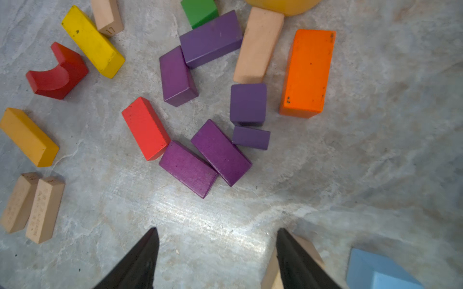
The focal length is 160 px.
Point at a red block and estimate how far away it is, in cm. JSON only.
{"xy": [52, 83], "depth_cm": 20.1}
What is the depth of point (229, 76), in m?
0.172
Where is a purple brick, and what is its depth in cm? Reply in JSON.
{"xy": [216, 38], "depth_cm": 15.8}
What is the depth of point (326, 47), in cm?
12.5
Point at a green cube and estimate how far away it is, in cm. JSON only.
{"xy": [201, 11], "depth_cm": 16.5}
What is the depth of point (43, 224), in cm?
20.8
